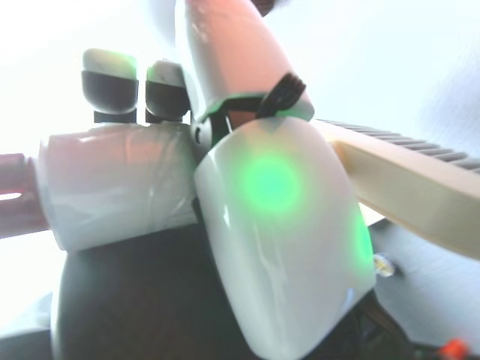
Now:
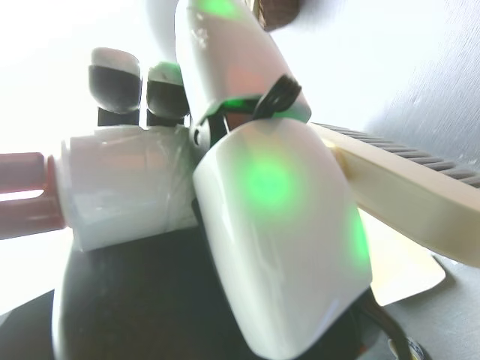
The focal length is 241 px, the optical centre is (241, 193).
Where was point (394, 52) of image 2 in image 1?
[355, 45]
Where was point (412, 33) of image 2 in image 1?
[365, 33]
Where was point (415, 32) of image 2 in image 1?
[367, 33]
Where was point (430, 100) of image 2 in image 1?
[381, 84]
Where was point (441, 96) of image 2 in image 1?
[388, 82]
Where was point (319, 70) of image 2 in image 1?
[303, 53]
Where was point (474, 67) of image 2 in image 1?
[406, 64]
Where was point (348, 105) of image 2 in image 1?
[326, 83]
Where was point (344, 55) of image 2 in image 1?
[320, 43]
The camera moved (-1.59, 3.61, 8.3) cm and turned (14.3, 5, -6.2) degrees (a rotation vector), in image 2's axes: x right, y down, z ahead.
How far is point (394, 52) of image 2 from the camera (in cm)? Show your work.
Same point in image 1: (355, 45)
Lens distortion: too large to triangulate
Estimated depth: about 16.9 cm
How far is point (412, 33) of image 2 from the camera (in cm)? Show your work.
Same point in image 1: (365, 33)
Lens distortion: too large to triangulate
Estimated depth: about 15.4 cm
